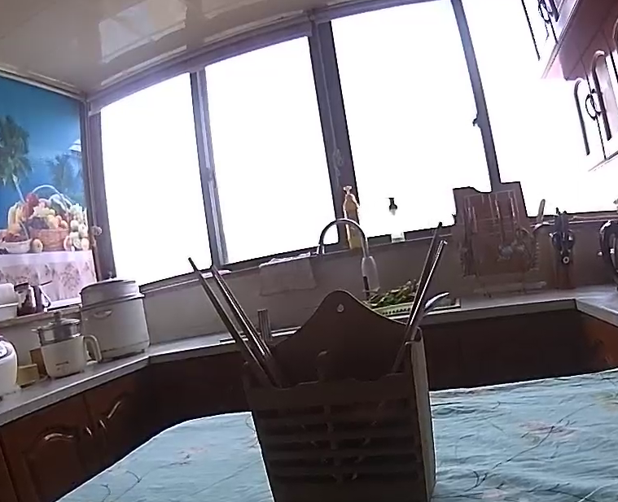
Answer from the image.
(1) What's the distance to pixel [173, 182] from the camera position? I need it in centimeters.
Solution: Around 255.1 cm.
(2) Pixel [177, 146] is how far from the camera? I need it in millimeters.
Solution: Maybe 2551 mm.
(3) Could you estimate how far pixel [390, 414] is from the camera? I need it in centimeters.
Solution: The depth is 38.0 cm.
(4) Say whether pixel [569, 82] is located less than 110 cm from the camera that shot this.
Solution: No.
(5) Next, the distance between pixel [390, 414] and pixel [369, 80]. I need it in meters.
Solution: About 2.148 m apart.
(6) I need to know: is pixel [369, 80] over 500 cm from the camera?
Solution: No.
